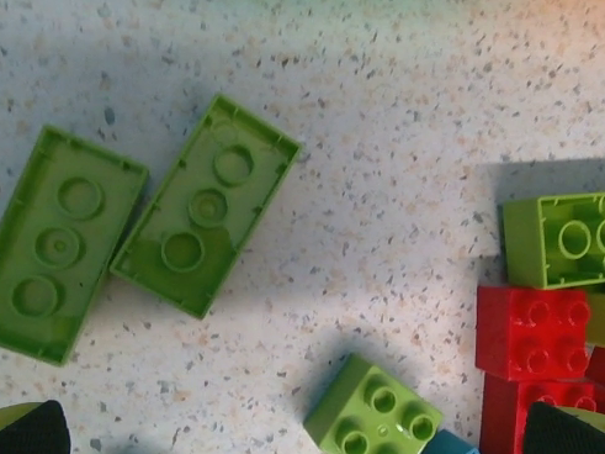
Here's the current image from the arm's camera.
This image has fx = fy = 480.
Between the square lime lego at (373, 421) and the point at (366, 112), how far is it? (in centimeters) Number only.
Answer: 10.6
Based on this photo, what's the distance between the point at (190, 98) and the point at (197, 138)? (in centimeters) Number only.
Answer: 1.8
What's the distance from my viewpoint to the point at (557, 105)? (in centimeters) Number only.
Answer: 19.6
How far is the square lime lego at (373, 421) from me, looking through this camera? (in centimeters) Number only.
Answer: 15.0
